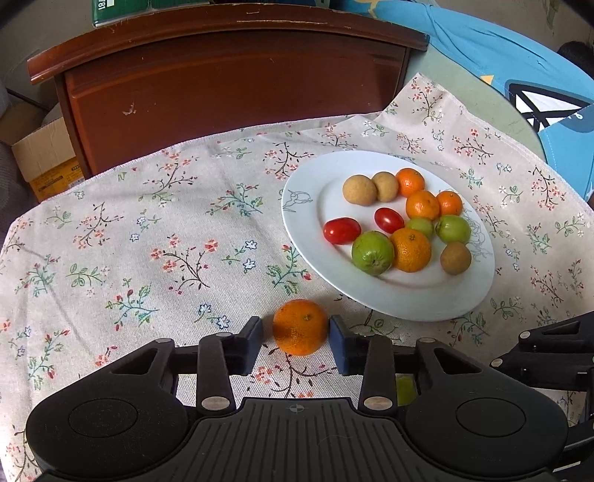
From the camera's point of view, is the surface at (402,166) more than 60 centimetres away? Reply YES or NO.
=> NO
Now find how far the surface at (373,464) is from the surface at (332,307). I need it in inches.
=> 5.6 inches
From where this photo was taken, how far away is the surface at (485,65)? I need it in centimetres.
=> 22.8 centimetres
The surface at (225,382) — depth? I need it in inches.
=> 2.8 inches
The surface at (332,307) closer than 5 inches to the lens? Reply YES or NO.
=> NO
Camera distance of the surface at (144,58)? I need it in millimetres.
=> 180 millimetres
